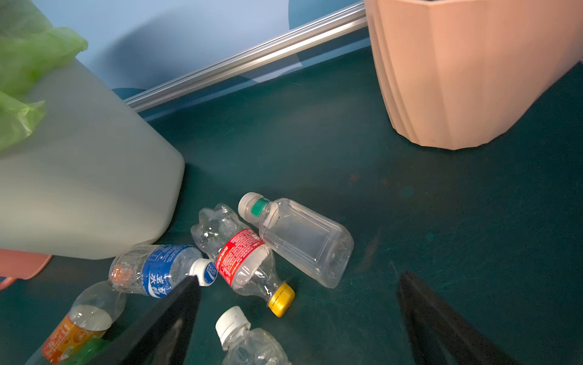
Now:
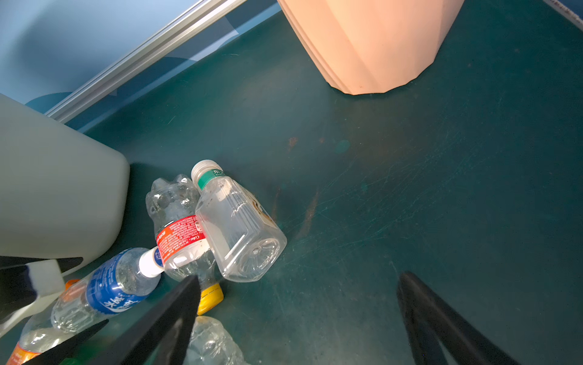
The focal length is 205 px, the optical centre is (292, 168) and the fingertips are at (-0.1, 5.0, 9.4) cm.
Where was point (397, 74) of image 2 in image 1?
[473, 138]
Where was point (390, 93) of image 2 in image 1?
[459, 152]
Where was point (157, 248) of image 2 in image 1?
[210, 263]
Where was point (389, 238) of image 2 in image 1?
[456, 293]
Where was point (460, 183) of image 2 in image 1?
[536, 254]
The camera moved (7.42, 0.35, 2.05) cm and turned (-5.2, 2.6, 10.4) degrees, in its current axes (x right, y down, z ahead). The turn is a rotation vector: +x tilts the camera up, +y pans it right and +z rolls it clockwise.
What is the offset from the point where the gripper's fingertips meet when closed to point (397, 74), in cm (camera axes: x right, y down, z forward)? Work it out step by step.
Match in image 1: (473, 138)
Lens distortion: small
With the camera's turn undone = (473, 138) rotated by (5.2, -2.6, -10.4) degrees = (451, 89)
Parallax in x = 451 - 397 = 54 px
Pixels from centre = 451 - 292 = 159 px
Depth = (focal length * move right - pixels from centre * move ahead) / parallax = (205 * 7.42 - 159 * 2.05) / 54 = (1521.1 - 325.95) / 54 = 1195.15 / 54 = 22.1 cm
Right of the camera ≈ 11.3 cm
Down from the camera ≈ -9.3 cm
Offset = (right, down, depth) - fingertips = (11.3, -9.3, 22.1) - (-0.1, 5.0, 9.4) = (11.4, -14.3, 12.7) cm
Would closing now pinch that exact spot? no
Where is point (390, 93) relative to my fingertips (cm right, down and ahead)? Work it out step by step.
Match in image 1: (459, 152)
Lens distortion: small
With the camera's turn undone = (459, 152) rotated by (5.2, -2.6, -10.4) degrees = (440, 105)
Parallax in x = 440 - 390 = 50 px
Pixels from centre = 440 - 292 = 148 px
Depth = (focal length * move right - pixels from centre * move ahead) / parallax = (205 * 7.42 - 148 * 2.05) / 50 = (1521.1 - 303.4) / 50 = 1217.7 / 50 = 24.4 cm
Right of the camera ≈ 11.7 cm
Down from the camera ≈ -8.3 cm
Offset = (right, down, depth) - fingertips = (11.7, -8.3, 24.4) - (-0.1, 5.0, 9.4) = (11.8, -13.3, 15.0) cm
Would closing now pinch that exact spot? no
